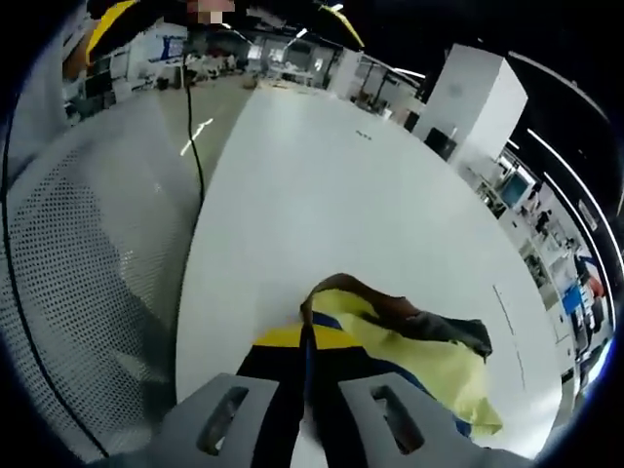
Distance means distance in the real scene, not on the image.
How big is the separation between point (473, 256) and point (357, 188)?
12.48 inches

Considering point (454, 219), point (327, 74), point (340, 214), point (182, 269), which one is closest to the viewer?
point (182, 269)

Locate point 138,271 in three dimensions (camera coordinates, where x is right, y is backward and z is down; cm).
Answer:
(-17.1, -15.6, 3.7)

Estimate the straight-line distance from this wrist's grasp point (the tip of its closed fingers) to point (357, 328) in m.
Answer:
0.05

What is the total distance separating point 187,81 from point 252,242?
19.620 feet

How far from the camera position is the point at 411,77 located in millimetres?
4166

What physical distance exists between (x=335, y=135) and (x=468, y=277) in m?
0.52

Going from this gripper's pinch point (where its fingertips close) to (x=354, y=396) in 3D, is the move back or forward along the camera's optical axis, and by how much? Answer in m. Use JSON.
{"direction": "back", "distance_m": 0.079}

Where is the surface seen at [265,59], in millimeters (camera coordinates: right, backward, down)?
(-1215, -4285, -5076)

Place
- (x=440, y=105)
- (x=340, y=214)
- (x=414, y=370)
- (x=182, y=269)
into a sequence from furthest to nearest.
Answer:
1. (x=440, y=105)
2. (x=340, y=214)
3. (x=182, y=269)
4. (x=414, y=370)

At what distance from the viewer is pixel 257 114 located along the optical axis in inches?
21.07

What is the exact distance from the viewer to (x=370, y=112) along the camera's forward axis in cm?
124.8

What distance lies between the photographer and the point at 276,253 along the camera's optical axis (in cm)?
22.4

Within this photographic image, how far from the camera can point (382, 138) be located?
2.461ft

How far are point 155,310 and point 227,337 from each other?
0.07 m

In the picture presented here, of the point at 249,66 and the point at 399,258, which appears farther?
the point at 249,66

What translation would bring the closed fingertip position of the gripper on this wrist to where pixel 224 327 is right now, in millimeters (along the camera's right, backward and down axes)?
(-82, -26, 23)

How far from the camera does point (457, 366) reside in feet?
0.42

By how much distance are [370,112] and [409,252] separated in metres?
1.35

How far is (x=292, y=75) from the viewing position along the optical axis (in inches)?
166.48

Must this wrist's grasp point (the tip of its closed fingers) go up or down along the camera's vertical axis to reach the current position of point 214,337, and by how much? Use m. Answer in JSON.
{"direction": "down", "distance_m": 0.030}

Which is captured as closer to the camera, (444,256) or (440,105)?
(444,256)

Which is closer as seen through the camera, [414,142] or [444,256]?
[444,256]

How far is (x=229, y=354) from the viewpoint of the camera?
139mm

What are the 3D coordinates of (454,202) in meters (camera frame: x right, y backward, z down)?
(0.483, -0.548, -0.108)

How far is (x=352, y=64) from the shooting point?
4.58m

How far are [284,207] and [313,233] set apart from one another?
0.06 metres
